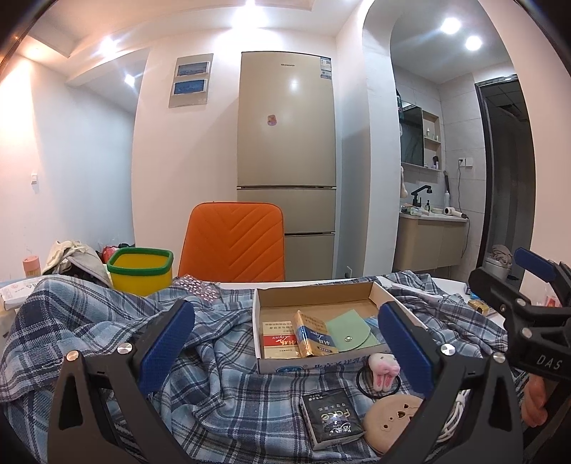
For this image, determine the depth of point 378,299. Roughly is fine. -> ~39 cm
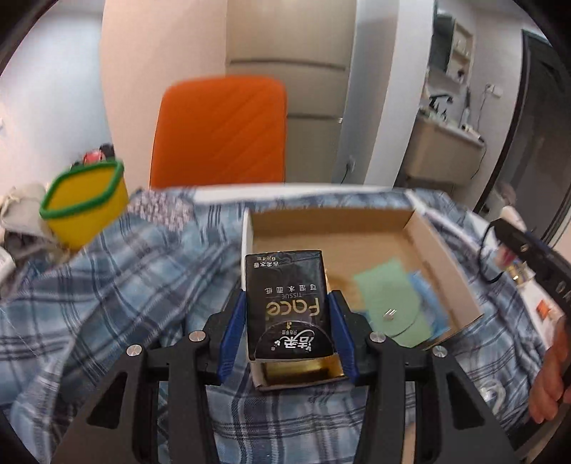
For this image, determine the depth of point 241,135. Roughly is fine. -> ~46 cm
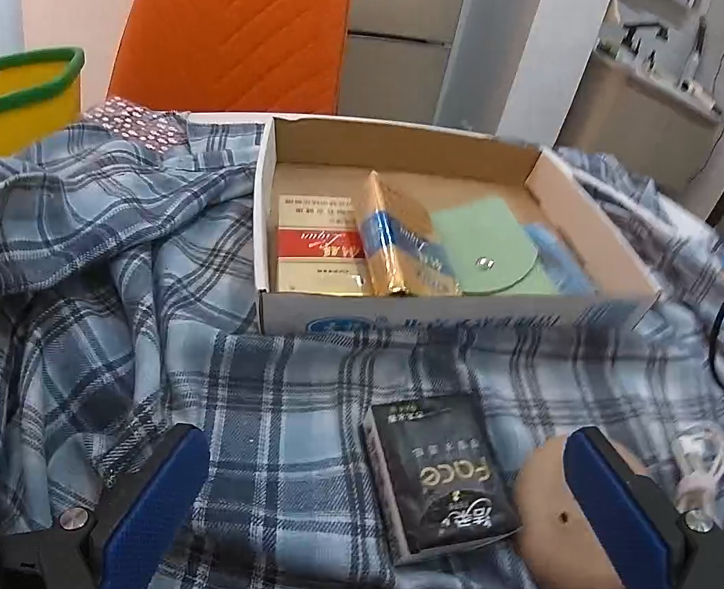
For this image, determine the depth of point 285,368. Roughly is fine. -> ~18 cm
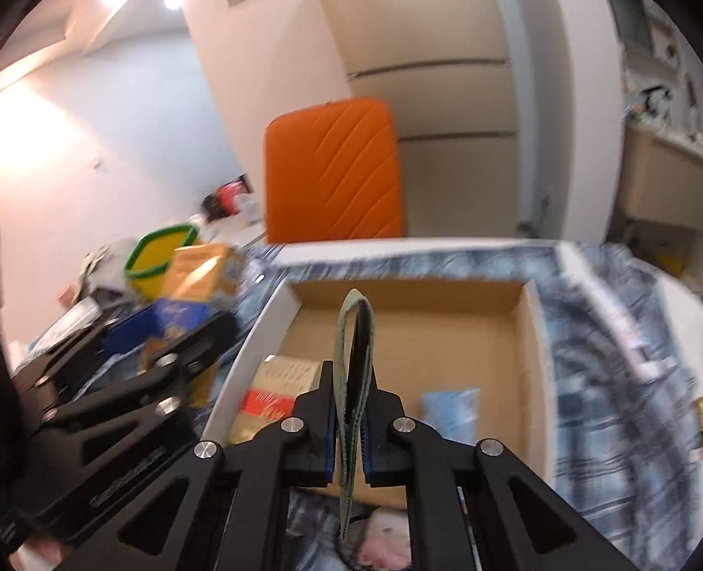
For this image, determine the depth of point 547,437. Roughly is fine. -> ~12 cm
